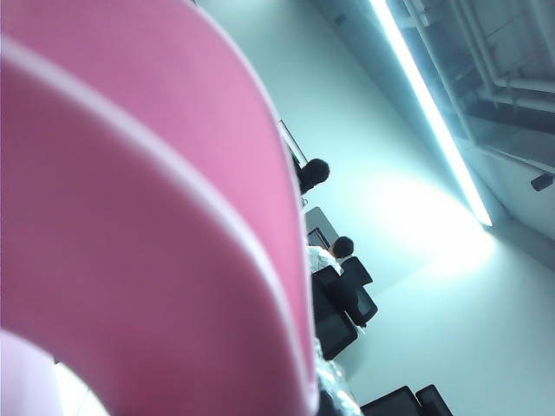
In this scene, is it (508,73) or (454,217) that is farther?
(454,217)

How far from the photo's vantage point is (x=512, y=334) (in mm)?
2917

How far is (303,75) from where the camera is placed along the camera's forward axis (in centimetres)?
345.0

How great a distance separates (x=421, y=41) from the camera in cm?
312.5

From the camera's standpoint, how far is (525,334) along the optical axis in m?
2.88

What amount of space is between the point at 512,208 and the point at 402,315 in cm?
132.7

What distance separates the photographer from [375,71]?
11.546 feet

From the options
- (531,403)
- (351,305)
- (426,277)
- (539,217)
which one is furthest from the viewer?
(426,277)

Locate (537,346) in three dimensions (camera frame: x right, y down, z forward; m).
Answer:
(1.798, 0.985, 2.788)

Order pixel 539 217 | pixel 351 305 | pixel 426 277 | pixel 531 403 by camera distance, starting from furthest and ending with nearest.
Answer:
pixel 426 277 → pixel 539 217 → pixel 531 403 → pixel 351 305

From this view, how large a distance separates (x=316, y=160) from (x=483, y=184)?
178.0 centimetres

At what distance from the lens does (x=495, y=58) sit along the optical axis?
260.1cm

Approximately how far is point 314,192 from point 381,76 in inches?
46.98

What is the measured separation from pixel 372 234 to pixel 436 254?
0.62 meters

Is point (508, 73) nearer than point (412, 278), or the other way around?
point (508, 73)

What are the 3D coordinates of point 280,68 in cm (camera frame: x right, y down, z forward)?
(-1.7, -120.5, 342.7)

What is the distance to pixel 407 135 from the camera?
11.649ft

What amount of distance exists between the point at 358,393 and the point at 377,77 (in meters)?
2.68

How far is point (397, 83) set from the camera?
138.59 inches

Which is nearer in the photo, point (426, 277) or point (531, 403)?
point (531, 403)

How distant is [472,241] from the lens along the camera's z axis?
11.841 feet

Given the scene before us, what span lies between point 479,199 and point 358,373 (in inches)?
72.36

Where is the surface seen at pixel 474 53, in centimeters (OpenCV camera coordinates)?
(131.2, -104.8, 270.5)
